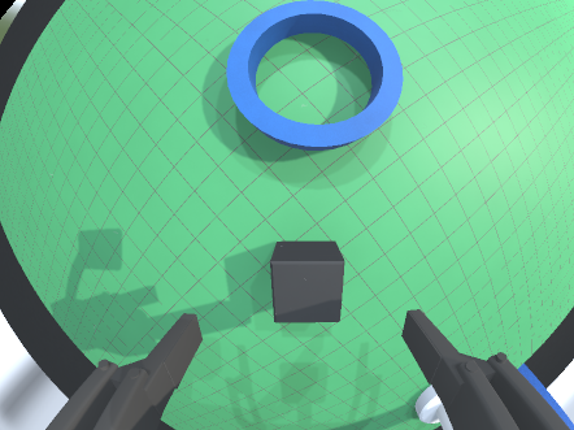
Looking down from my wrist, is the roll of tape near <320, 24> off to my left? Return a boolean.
false
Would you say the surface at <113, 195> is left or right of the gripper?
left
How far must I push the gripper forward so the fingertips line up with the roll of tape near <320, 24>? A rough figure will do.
5 cm
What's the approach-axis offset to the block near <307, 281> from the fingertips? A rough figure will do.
3 cm
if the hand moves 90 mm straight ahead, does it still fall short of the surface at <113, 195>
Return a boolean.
false
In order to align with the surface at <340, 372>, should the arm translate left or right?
right
